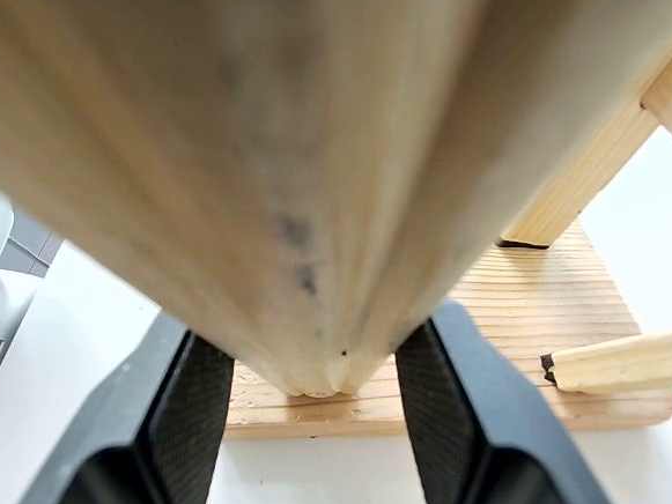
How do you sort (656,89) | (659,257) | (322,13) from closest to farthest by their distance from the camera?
(322,13)
(656,89)
(659,257)

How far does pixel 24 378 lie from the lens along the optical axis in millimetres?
174

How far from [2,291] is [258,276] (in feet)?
0.69

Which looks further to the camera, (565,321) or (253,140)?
(565,321)

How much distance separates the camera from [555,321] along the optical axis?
182 mm

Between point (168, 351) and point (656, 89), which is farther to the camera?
point (656, 89)

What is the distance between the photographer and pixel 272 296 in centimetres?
5.6

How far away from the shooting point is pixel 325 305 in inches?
2.33

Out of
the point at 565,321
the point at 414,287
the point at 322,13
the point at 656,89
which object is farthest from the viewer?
the point at 565,321

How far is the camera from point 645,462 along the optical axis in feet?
0.55

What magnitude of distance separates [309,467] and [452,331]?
127 mm

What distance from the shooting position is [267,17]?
0.084 ft

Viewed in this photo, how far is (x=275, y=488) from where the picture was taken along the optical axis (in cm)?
15.2

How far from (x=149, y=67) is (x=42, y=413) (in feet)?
0.69

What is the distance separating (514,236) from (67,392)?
253 mm

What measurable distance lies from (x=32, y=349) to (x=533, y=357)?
25.9 centimetres

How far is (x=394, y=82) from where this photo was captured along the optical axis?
0.03 metres

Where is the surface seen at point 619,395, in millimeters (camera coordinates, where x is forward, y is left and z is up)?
(164, -133, -67)

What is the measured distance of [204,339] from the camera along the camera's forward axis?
69 mm

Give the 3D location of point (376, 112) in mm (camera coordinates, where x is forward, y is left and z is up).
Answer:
(30, -3, 12)

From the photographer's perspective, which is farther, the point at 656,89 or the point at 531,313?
the point at 531,313

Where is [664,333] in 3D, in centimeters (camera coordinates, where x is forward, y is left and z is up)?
(12.7, -11.8, -2.9)
